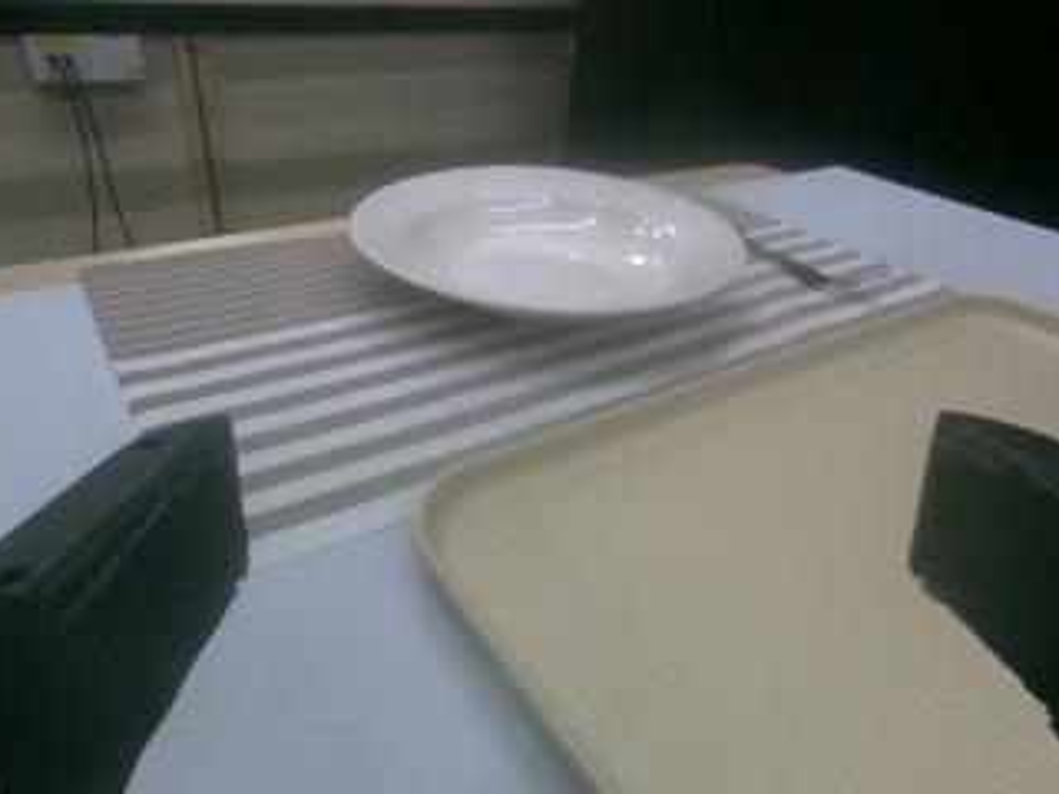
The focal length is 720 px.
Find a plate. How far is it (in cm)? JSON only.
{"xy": [544, 243], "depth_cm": 44.6}
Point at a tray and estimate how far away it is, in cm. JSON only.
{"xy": [666, 547], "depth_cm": 23.7}
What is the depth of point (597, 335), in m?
0.362
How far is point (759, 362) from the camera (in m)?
0.325
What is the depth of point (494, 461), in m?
0.256
